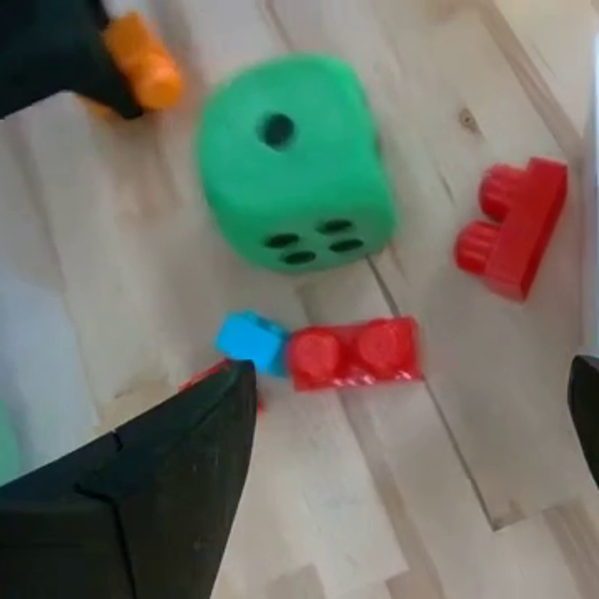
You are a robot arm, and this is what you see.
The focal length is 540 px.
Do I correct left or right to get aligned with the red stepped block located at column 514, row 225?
Right
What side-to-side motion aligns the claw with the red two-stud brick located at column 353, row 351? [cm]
Left 2.1 centimetres
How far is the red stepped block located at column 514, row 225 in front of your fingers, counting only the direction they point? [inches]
6.0 inches
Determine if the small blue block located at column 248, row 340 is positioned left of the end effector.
Yes
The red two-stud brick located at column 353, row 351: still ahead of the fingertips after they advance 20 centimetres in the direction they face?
No
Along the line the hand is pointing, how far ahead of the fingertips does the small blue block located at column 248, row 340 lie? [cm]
14.6 centimetres
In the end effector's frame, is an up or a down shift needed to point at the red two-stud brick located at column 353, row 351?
Down
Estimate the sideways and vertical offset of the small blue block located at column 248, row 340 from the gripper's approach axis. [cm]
Left 7.3 centimetres and down 5.7 centimetres
